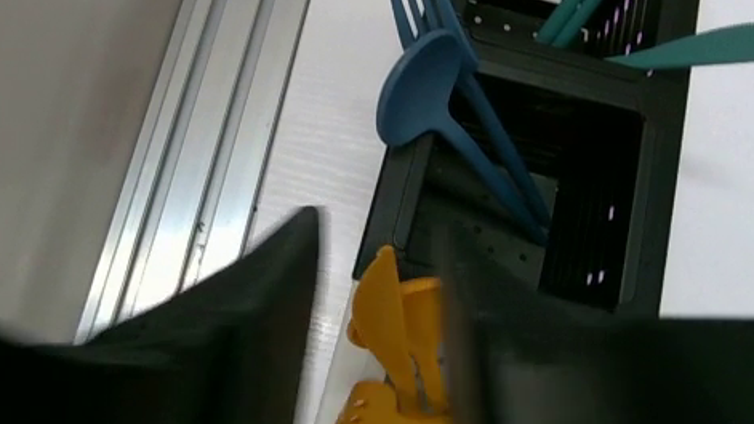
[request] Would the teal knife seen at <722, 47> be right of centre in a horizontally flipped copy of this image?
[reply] no
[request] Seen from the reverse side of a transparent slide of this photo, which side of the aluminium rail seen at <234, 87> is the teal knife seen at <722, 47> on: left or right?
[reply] left
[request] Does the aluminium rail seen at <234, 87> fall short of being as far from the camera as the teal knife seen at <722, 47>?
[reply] no
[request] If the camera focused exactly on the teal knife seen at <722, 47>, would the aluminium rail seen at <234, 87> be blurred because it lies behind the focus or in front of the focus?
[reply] behind the focus
